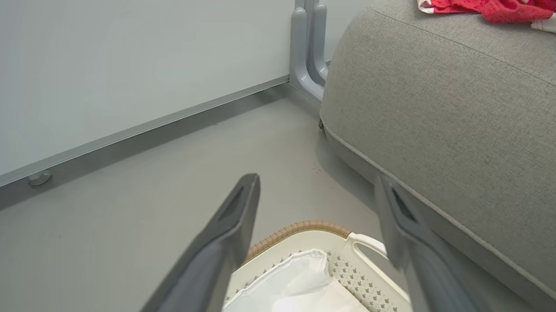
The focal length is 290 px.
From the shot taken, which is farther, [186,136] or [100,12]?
[186,136]

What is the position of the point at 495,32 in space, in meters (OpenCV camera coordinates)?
(0.271, -0.156, 0.338)

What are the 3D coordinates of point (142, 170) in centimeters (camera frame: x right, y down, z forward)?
(-28.1, 3.1, 62.6)

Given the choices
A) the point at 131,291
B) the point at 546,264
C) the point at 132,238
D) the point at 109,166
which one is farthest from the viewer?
the point at 109,166

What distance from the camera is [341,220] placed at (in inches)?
21.25

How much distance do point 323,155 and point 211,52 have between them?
32.5cm

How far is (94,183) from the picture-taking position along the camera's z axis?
0.596 meters

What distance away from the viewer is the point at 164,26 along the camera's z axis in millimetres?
549

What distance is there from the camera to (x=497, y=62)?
0.320 meters

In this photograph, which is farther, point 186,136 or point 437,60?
point 186,136

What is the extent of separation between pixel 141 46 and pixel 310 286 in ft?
1.626

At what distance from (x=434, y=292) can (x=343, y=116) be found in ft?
1.519

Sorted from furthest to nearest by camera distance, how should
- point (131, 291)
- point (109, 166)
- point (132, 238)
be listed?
1. point (109, 166)
2. point (132, 238)
3. point (131, 291)

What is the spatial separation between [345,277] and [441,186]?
0.639 ft

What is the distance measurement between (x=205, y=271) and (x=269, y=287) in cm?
33.8

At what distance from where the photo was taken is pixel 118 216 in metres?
0.539

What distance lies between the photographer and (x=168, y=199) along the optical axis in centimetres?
57.2

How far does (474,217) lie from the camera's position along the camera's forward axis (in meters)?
0.368

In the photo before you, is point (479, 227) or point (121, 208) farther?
point (121, 208)

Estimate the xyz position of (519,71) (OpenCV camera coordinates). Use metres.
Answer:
(0.278, -0.100, 0.305)

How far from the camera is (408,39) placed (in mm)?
391

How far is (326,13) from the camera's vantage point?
2.476 ft

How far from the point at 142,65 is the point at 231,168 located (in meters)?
0.250
